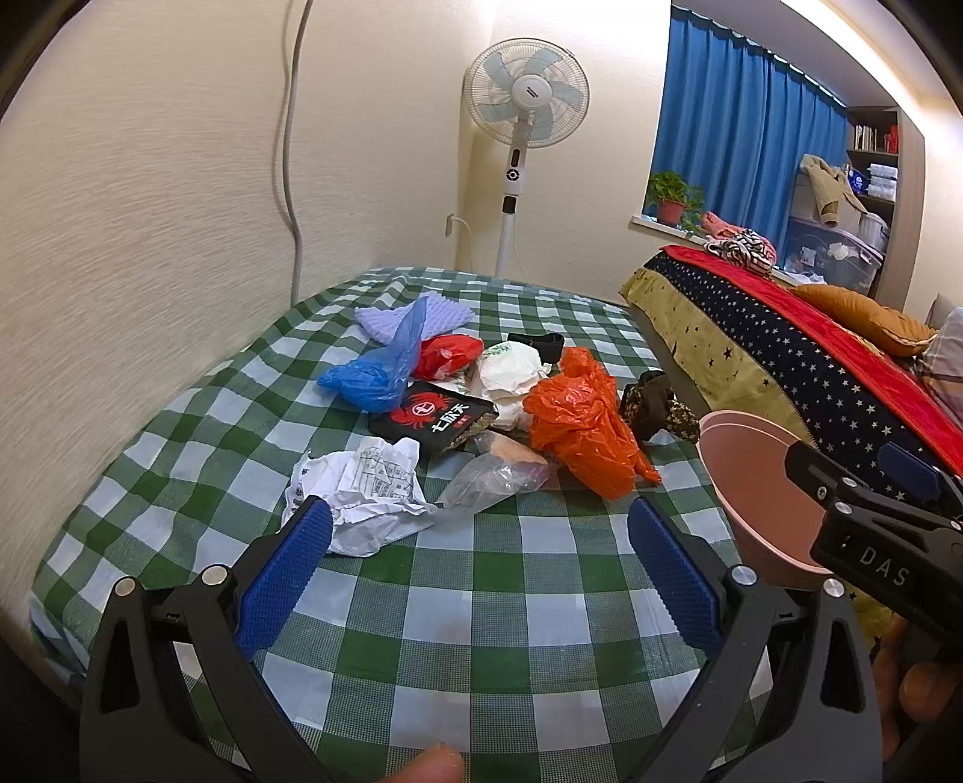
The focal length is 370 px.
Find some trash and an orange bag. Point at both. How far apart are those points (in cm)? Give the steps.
Trash: at (372, 493), depth ≈ 19.4 cm
Orange bag: at (576, 422), depth ≈ 23.5 cm
Difference in the image plane ≈ 12.8 cm
Depth difference = 23.5 - 19.4 = 4.1 cm
Straight-line distance = sqrt(difference in the image plane^2 + depth difference^2) = sqrt(12.8^2 + 4.1^2) = 13.4 cm
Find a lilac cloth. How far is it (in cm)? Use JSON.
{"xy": [443, 314], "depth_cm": 45.6}
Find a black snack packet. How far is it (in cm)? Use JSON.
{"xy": [436, 417], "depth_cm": 27.2}
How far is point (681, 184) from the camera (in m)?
1.475
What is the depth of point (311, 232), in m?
0.426
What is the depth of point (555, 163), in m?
1.333
